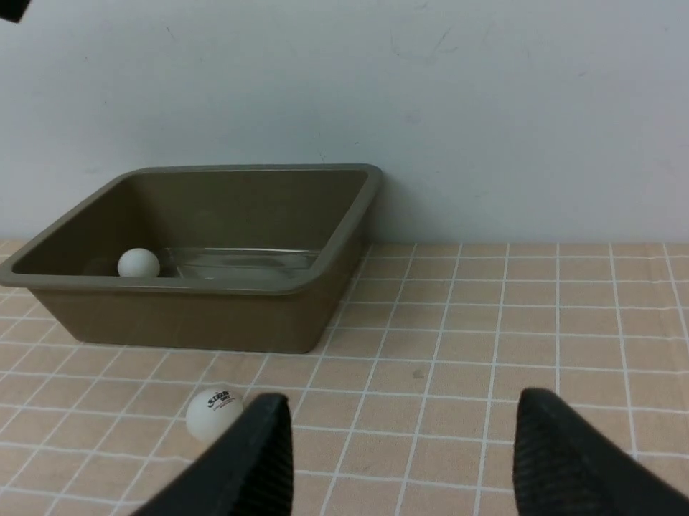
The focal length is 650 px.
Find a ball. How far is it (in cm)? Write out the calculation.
Position in the image: (138, 264)
Opposite edges: (118, 262), (158, 262)
Size in the image = 158 - 118 = 40 px
Actual size ≈ 3.9 cm
Distance from the camera = focal length * actual size / size in the image = 650 * 3.9 / 40 = 63.4 cm
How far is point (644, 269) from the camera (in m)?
0.60
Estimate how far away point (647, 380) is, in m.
0.48
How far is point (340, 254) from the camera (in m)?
0.53
